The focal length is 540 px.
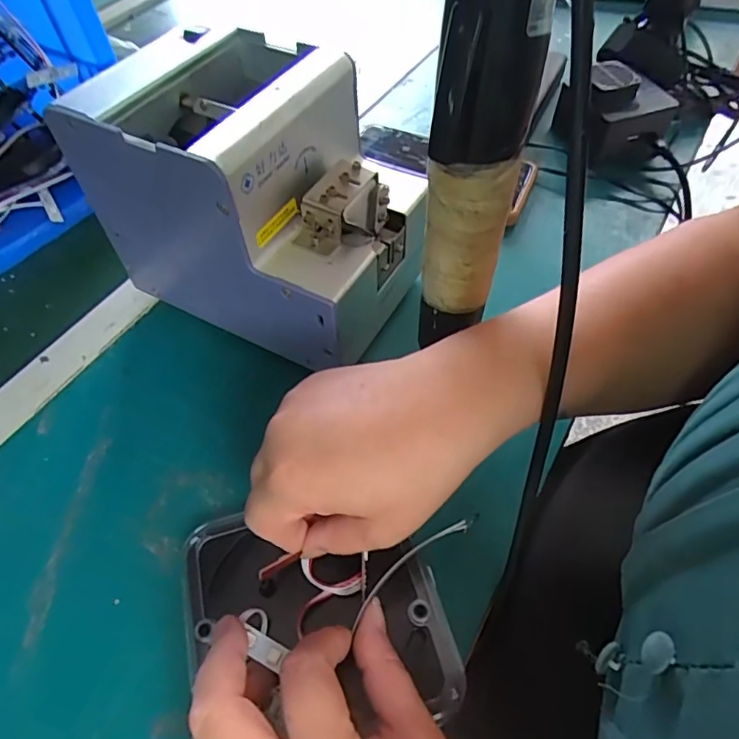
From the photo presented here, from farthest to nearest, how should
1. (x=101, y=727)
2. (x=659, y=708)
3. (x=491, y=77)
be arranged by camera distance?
(x=101, y=727)
(x=491, y=77)
(x=659, y=708)

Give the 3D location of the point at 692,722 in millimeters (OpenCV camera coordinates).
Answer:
(91, 100, 151)

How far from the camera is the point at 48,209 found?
461 millimetres

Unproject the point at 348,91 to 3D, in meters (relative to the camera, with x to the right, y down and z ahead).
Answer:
(-0.013, -0.169, 0.326)

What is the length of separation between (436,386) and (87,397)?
9.87 inches

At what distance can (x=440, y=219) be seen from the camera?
0.245 m

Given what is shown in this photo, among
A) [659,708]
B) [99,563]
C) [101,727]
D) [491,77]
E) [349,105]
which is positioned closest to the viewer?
[659,708]

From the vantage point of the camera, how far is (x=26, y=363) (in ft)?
1.252

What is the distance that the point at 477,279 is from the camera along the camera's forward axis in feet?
0.862

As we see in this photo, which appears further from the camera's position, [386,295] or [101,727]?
[386,295]

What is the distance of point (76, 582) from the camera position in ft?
0.940

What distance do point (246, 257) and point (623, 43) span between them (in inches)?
18.02

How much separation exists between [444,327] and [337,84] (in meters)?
0.158

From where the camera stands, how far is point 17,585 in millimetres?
286

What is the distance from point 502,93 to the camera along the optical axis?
200mm

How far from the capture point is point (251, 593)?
277mm

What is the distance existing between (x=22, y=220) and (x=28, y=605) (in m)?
0.332

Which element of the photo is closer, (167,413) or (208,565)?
(208,565)

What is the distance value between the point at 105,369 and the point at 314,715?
0.267m

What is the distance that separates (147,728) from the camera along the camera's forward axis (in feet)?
0.807

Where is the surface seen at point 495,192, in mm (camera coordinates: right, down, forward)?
(54, -76, 231)

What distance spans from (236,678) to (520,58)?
0.251m

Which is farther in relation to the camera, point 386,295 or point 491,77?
point 386,295
